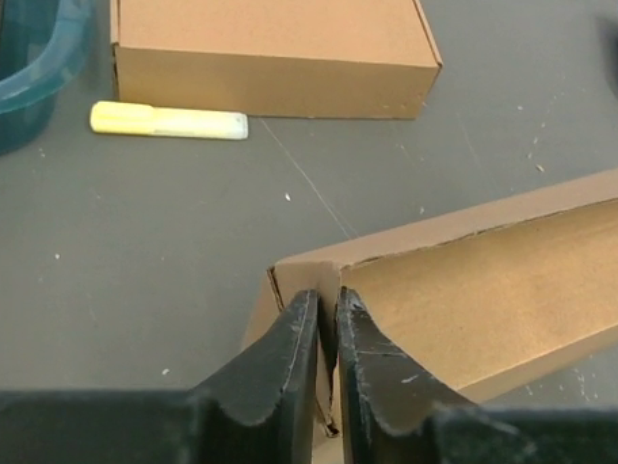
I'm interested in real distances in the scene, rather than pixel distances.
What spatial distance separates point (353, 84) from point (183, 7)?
0.145 metres

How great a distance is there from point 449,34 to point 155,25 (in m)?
0.324

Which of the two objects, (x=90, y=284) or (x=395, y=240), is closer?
(x=395, y=240)

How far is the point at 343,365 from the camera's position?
0.097 m

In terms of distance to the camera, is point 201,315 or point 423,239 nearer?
point 423,239

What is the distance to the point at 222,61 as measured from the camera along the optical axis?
39.7 cm

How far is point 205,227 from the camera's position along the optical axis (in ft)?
1.272

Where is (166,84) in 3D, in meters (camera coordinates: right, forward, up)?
(-0.109, 0.405, 0.112)

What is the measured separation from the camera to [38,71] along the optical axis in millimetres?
321

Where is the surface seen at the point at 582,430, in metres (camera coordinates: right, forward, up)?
(0.017, 0.032, -0.012)

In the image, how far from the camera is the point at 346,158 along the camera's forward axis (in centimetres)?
44.9

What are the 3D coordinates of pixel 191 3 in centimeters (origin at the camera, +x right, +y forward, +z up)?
(-9.0, 40.8, 17.6)

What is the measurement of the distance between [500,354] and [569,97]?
0.466 metres

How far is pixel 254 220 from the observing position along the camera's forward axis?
1.310 ft

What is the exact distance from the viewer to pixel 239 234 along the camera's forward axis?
0.391 meters

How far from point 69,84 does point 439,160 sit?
0.315m

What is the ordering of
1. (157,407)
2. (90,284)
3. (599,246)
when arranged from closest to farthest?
(157,407) < (599,246) < (90,284)

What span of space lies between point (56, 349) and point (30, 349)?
1.4 cm

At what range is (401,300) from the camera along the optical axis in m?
0.189

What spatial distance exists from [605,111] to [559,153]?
105mm

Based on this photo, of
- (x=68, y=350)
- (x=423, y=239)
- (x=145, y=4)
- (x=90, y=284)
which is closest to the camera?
(x=423, y=239)

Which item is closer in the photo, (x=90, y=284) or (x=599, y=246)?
(x=599, y=246)

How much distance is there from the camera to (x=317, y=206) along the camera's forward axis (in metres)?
0.418
